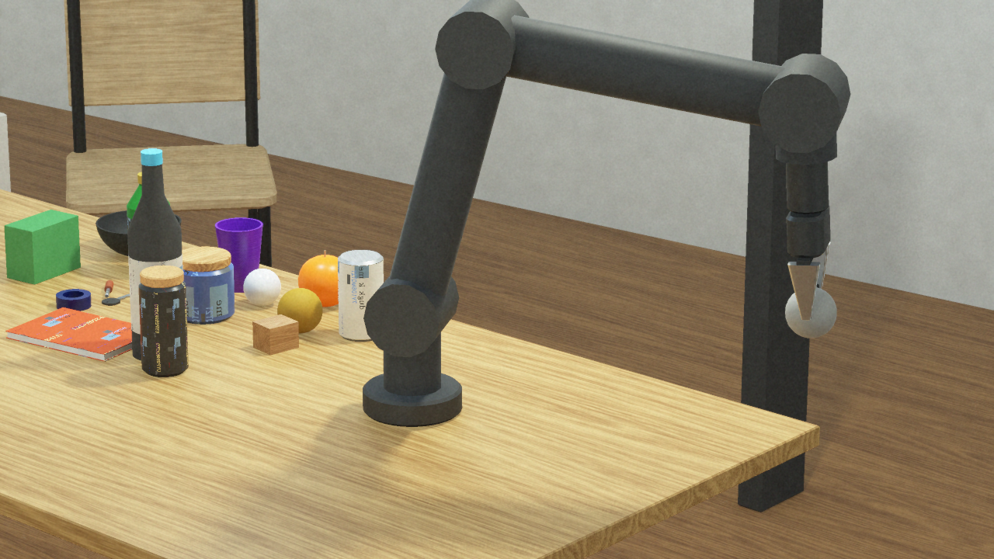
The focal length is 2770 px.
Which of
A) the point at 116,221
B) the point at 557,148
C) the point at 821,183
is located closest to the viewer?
the point at 821,183

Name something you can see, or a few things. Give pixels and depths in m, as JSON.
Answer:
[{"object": "ball", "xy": [262, 287], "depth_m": 4.157}, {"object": "jar", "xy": [163, 321], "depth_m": 3.860}]

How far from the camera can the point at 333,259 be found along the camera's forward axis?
13.669ft

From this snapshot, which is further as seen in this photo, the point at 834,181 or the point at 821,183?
the point at 834,181

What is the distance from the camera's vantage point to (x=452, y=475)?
3.55 m

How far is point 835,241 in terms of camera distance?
6756mm

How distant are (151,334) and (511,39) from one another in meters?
0.72

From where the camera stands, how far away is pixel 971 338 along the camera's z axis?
6348 mm

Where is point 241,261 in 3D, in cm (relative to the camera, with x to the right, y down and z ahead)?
(-39.0, -2.8, 422.8)

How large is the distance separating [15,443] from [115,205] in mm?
2151

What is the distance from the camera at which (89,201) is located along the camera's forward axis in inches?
226.73

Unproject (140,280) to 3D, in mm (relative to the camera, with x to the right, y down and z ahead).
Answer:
(-498, 2, 3869)

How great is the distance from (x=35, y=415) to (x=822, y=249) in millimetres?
1084

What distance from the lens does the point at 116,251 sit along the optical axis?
4410 mm

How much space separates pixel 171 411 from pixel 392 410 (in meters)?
0.31

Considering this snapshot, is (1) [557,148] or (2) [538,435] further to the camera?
(1) [557,148]

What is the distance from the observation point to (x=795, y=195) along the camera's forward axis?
3.53 meters

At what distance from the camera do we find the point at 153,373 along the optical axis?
3886 millimetres
